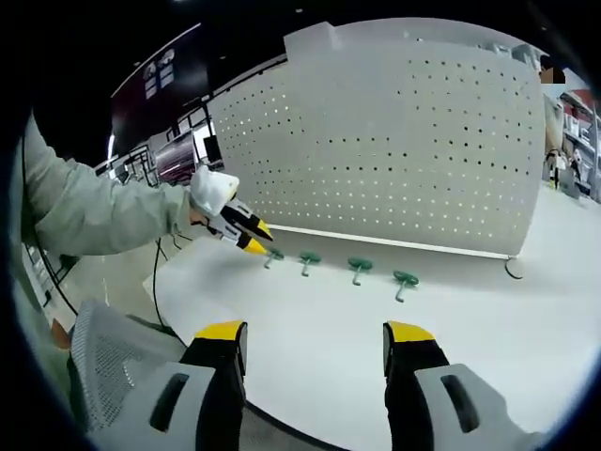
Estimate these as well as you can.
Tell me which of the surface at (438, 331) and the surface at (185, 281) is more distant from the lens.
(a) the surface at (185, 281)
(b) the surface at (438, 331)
a

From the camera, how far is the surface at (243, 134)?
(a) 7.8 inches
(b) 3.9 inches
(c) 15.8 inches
c

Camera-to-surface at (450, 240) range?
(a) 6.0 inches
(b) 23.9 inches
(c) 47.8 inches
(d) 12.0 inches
d

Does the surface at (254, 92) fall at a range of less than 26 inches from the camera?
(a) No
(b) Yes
b

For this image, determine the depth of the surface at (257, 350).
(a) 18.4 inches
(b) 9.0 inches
b

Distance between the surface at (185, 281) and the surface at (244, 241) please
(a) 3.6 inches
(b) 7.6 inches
b

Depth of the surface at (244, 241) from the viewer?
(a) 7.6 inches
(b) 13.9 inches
b

